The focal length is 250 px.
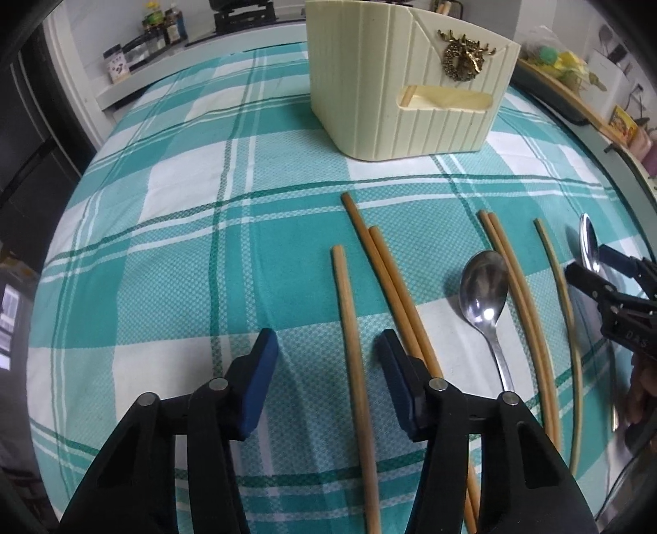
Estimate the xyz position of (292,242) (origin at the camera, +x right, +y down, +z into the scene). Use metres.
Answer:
(-0.020, -0.017, 0.147)

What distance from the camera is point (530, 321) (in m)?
0.12

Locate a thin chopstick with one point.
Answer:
[567,306]

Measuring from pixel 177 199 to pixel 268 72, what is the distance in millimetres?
282

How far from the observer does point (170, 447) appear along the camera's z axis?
0.06 m

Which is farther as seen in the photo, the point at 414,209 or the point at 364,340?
the point at 414,209

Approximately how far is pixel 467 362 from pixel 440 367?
0.02 meters

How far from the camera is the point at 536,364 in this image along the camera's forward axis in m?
0.10

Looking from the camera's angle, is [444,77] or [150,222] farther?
[150,222]

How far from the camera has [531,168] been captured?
19.0 cm

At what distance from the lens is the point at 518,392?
9.9cm

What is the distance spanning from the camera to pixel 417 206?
6.28 inches

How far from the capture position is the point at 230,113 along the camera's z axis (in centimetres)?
23.1

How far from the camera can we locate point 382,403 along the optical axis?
106mm

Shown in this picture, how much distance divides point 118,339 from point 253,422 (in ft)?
0.39

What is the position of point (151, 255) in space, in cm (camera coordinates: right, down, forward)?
(-12.2, -1.2, 14.6)

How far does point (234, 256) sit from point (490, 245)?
0.541ft

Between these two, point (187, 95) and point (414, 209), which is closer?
point (414, 209)

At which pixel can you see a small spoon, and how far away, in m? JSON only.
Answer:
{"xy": [485, 287], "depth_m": 0.112}

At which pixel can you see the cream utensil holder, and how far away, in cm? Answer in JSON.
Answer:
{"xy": [410, 82], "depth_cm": 12.2}
